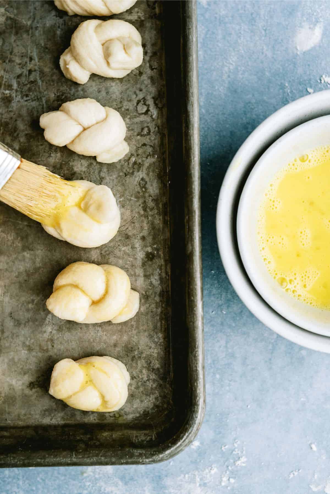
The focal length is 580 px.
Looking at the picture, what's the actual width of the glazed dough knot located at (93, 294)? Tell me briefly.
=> I'd say 42 millimetres.
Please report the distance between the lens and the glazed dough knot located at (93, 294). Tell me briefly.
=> It's about 426 millimetres away.
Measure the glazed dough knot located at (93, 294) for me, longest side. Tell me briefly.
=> I make the glazed dough knot located at (93, 294) about 63 millimetres.
